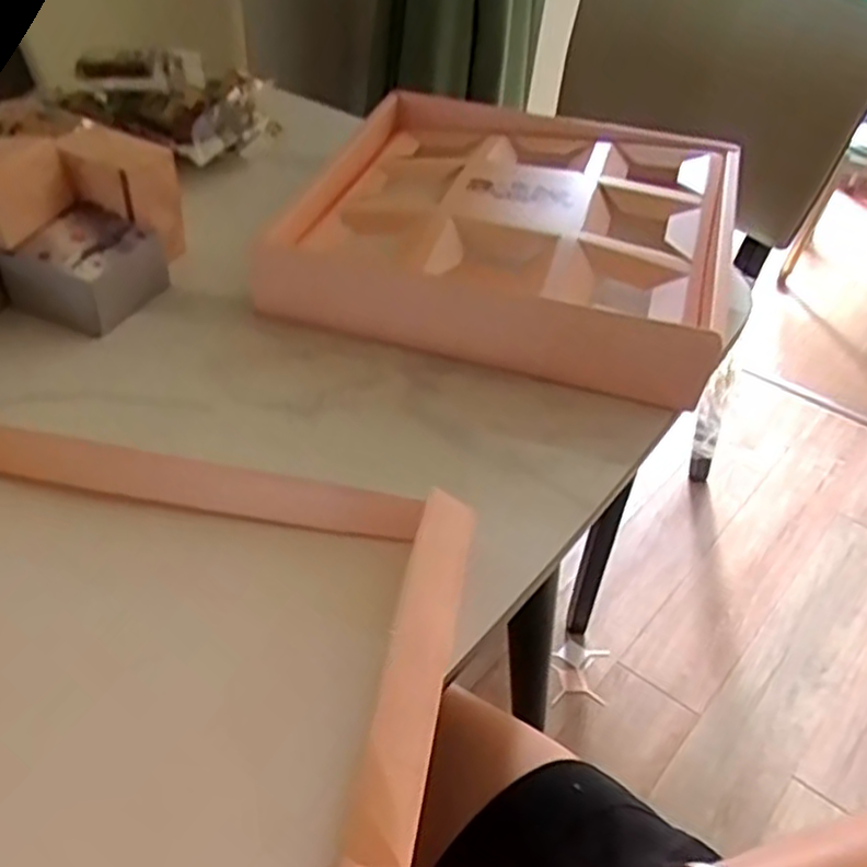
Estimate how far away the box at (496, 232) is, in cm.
66.8
